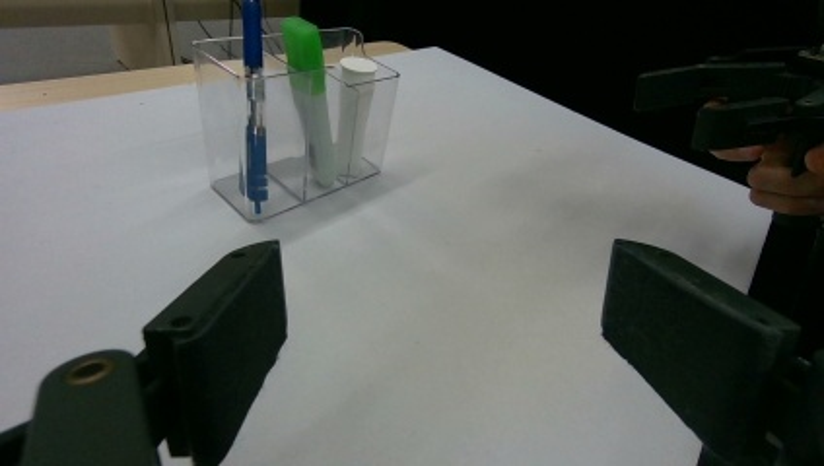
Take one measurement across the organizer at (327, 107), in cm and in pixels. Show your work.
Actual size: about 13.1 cm
Opposite edges: (204, 133), (391, 111)
Size in the image = sqrt((391 - 204)^2 + (133 - 111)^2) = 188 px
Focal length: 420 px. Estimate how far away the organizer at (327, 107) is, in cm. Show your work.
Depth = focal length * actual size / size in the image = 420 * 13.1 / 188 = 29.3 cm
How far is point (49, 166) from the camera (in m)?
0.290
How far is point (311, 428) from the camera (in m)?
0.191
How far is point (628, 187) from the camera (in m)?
0.436
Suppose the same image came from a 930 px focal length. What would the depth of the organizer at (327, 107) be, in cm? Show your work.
Depth = focal length * actual size / size in the image = 930 * 13.1 / 188 = 64.8 cm
